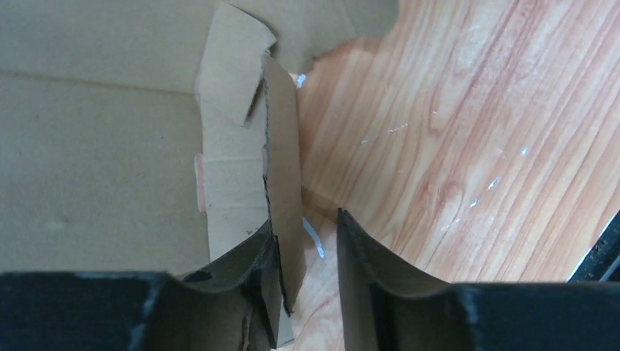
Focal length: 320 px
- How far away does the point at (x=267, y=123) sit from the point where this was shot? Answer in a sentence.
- It's roughly 133 millimetres from the lens.
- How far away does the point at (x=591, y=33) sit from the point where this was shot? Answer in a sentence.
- It's roughly 110 millimetres from the lens.
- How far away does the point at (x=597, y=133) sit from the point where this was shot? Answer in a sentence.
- It's roughly 116 millimetres from the lens.
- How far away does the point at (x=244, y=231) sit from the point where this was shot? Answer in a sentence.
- It's roughly 154 millimetres from the lens.
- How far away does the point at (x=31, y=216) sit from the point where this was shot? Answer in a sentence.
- It's roughly 143 millimetres from the lens.
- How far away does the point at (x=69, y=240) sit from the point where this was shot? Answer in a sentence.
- It's roughly 148 millimetres from the lens.
